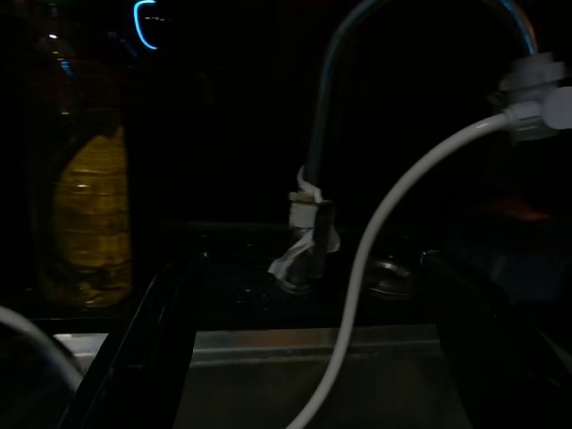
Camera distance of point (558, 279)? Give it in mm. 398
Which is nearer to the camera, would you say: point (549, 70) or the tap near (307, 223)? point (549, 70)
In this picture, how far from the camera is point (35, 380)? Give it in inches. 10.9
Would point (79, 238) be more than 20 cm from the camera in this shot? yes
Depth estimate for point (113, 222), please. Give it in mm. 317
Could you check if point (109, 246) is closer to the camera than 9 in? no
